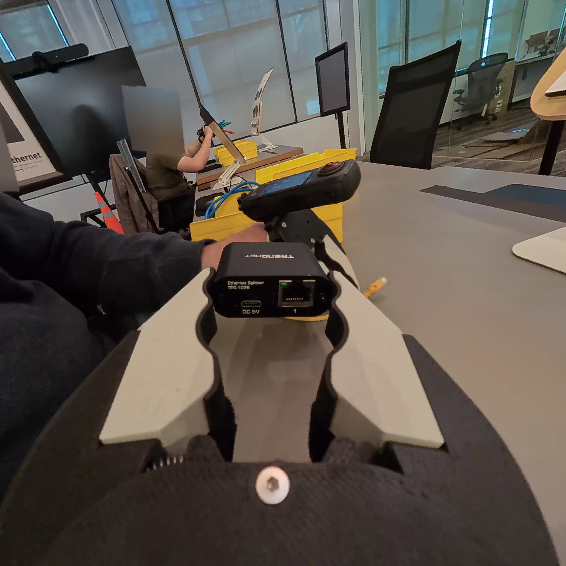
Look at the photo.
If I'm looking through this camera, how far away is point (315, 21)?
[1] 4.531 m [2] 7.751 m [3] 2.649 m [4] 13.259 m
[1] 4.531 m

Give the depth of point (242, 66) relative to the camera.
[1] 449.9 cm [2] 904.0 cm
[1] 449.9 cm

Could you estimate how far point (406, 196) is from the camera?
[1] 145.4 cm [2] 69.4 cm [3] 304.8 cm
[2] 69.4 cm

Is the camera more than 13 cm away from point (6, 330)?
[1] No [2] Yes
[2] Yes

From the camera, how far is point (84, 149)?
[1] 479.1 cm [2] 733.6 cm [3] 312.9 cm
[3] 312.9 cm

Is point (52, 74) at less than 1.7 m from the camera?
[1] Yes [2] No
[2] No

